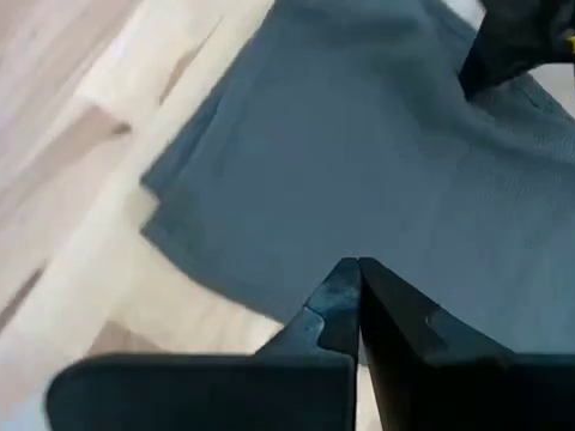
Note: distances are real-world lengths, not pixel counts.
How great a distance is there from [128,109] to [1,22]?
8.1cm

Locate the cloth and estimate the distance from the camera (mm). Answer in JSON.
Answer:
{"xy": [418, 193], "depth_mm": 257}

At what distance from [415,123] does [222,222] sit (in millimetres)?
145

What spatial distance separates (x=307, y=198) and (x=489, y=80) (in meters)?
0.146

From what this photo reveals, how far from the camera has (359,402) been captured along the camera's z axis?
247 millimetres

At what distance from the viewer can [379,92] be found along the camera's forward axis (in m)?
0.257

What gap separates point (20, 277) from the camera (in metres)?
0.228

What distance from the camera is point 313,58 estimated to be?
25.2cm

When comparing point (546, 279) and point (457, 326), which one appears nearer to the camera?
point (457, 326)

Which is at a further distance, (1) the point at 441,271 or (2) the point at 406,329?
(1) the point at 441,271

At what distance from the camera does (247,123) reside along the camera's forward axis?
0.806ft

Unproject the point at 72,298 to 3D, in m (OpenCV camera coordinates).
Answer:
(-0.122, 0.047, 0.231)

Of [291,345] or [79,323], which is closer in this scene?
[291,345]

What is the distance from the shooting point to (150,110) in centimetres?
24.0

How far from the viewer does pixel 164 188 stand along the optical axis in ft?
0.784

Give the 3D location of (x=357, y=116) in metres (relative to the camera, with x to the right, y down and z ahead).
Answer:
(0.047, -0.066, 0.255)

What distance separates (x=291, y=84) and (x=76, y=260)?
0.166 metres

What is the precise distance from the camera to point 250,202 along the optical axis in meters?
0.244
